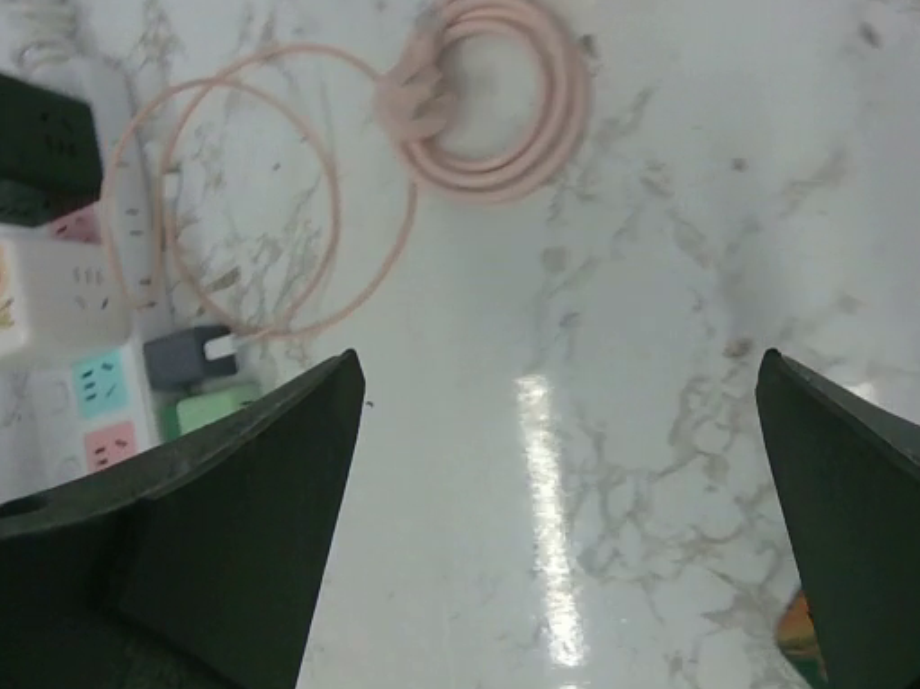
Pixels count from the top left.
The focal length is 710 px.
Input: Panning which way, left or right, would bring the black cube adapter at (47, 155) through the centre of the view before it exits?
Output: left
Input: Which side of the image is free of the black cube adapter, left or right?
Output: right
